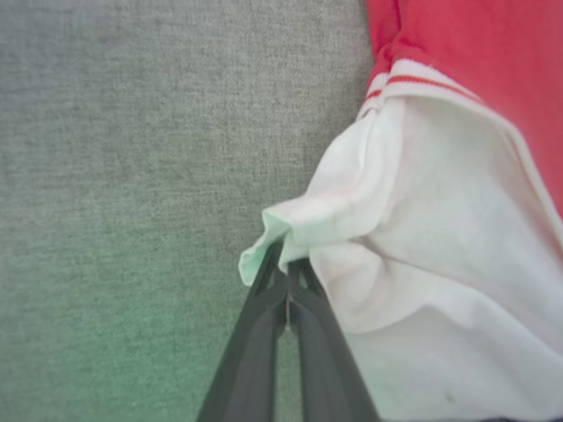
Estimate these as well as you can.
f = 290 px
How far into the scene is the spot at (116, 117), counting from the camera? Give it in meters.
It's roughly 0.090m from the lens.
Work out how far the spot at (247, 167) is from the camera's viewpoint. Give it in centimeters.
Approximately 9.8cm.
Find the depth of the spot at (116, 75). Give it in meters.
Approximately 0.089m.
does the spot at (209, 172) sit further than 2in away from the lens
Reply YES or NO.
YES
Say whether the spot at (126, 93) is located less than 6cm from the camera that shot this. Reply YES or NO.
NO
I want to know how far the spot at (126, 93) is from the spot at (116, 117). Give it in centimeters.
About 0.8cm.
